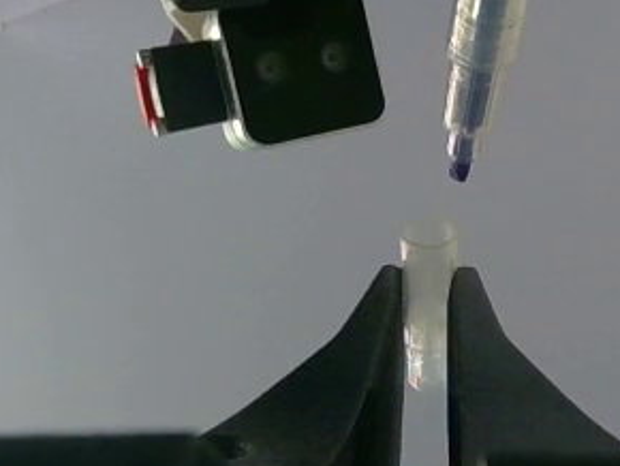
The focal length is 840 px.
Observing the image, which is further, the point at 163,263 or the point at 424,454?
the point at 163,263

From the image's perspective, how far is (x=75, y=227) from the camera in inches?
39.88

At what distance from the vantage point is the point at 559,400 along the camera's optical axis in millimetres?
83

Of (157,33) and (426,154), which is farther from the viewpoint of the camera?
(157,33)

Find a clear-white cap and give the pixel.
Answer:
(428, 244)

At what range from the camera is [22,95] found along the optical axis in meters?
1.10

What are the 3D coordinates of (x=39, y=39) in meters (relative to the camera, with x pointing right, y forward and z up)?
(-0.333, 1.109, 0.245)

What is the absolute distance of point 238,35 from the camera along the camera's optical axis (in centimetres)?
22.1

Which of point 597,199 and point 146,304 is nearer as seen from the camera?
point 597,199

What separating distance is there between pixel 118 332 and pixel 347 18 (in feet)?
2.54

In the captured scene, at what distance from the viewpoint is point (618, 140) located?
2.508 feet

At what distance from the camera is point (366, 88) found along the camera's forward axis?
0.23 m

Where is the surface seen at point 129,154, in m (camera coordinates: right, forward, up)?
(-0.202, 1.006, 0.091)

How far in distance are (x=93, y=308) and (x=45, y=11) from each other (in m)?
0.40

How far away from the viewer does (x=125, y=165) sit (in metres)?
1.00

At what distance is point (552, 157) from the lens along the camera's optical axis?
2.591 feet

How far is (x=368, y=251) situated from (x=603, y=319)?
0.24 meters

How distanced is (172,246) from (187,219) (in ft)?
0.11
